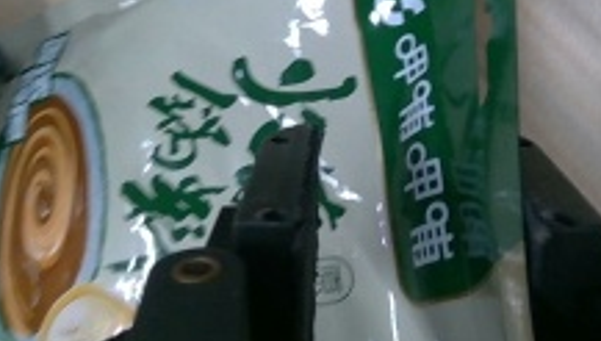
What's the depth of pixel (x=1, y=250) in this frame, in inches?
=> Approximately 6 in.
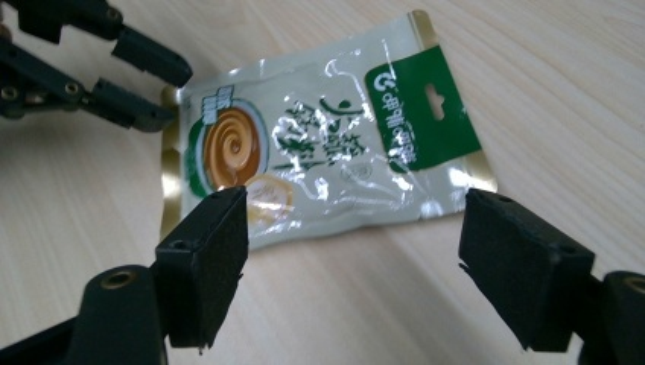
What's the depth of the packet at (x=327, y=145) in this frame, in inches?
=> Approximately 8 in.
